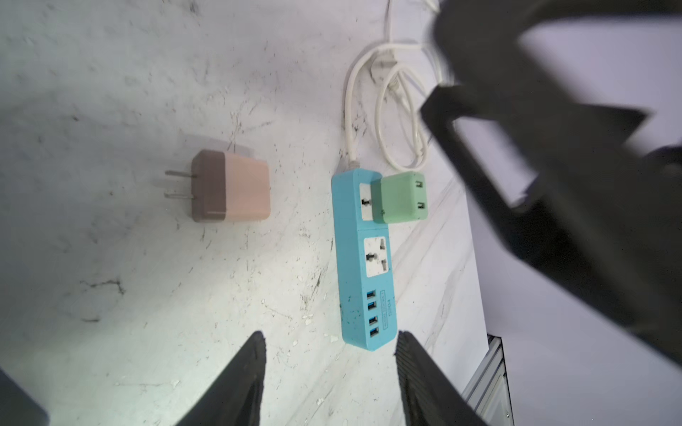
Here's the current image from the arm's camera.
Prompt: Is the width of the blue power strip at (363, 246) greater than 4 cm?
Response: yes

Prompt: Is the green plug at (399, 191) less than 8 cm wide?
Response: yes

